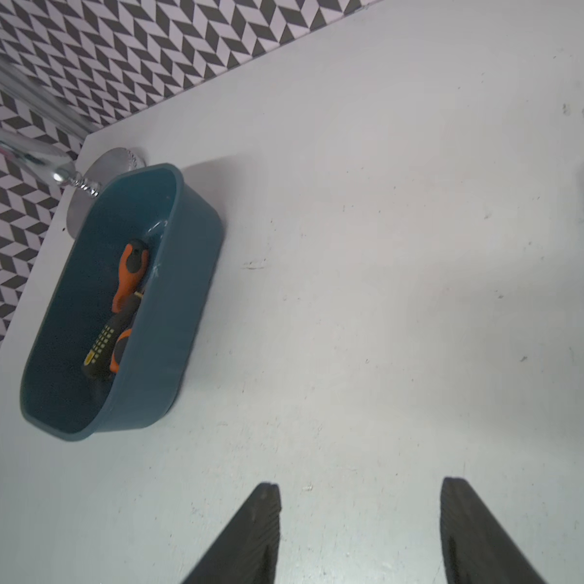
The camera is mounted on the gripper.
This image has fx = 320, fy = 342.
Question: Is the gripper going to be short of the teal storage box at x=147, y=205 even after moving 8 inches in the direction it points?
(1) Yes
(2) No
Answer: 1

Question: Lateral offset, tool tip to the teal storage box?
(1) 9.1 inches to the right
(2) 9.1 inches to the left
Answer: 2

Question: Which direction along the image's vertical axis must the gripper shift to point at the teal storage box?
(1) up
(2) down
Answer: 1

